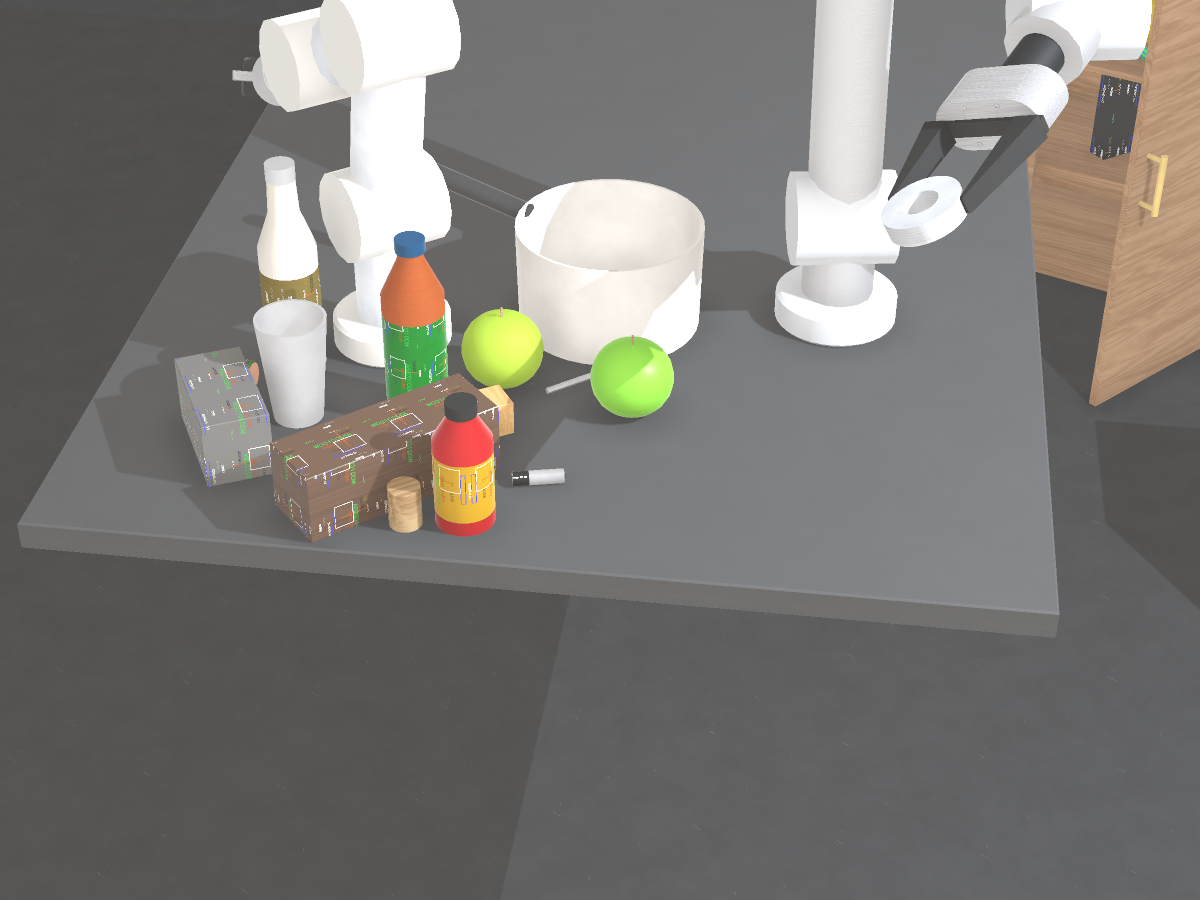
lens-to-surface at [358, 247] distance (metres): 2.10
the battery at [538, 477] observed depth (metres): 2.01
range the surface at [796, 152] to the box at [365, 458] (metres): 0.89
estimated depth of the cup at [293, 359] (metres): 2.04
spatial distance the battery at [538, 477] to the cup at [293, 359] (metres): 0.27
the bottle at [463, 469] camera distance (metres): 1.91
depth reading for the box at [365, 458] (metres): 1.93
